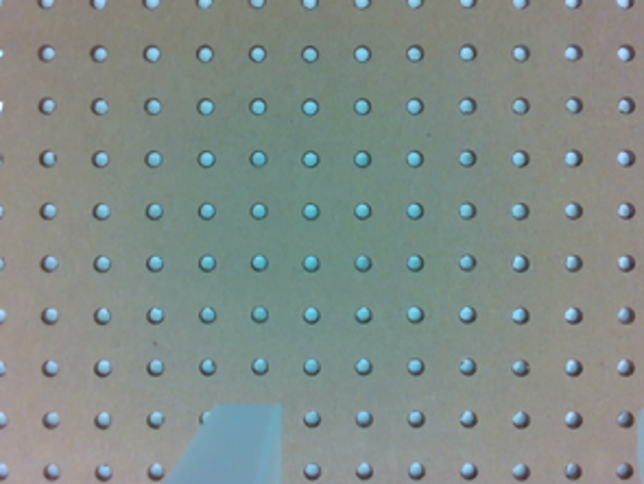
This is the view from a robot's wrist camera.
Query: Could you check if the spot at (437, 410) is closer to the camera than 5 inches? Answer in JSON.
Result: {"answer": false}
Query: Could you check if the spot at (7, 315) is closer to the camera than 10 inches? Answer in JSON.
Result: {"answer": false}
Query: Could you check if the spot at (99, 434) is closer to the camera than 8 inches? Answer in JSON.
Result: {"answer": false}
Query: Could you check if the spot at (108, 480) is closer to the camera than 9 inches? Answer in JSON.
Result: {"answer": false}
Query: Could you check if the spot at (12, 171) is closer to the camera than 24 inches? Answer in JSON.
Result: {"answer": true}
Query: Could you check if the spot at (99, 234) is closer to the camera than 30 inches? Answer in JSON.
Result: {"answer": true}
